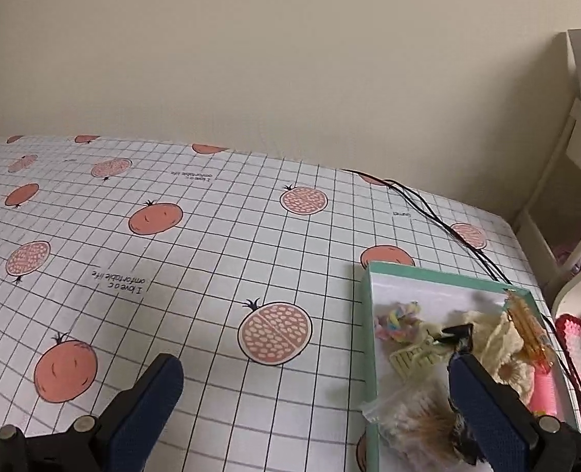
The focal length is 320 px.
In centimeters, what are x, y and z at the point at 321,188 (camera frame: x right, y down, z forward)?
(4.5, -7.1, 46.4)

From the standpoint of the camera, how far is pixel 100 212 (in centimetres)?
36.7

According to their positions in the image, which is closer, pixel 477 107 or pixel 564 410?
pixel 564 410

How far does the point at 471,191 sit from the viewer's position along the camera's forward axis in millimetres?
558

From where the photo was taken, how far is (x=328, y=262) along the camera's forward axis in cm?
34.8

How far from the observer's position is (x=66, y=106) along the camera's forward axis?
0.581 meters

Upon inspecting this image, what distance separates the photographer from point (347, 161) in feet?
1.903

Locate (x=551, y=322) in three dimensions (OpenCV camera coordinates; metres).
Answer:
(0.355, 0.109, 0.310)

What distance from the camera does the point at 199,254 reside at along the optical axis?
1.093ft

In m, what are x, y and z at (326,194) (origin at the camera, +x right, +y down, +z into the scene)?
(0.051, -0.060, 0.452)

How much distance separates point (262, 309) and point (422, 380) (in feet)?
0.511

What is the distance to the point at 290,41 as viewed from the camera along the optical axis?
46.1 centimetres

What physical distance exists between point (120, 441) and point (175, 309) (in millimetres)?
227

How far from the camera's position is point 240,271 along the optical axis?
32.1 centimetres

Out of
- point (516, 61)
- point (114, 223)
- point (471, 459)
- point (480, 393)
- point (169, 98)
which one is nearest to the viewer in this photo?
point (480, 393)

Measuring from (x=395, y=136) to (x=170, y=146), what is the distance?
1.312ft

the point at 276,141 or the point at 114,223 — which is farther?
the point at 276,141

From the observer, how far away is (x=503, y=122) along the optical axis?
45.8 centimetres

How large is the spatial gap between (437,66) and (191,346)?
53.7 cm

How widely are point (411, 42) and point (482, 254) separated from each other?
358 millimetres

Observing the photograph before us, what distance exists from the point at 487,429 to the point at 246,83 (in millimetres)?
578

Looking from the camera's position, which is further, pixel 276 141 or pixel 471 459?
pixel 276 141

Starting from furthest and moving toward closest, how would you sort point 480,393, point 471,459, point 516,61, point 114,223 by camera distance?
point 516,61, point 114,223, point 471,459, point 480,393
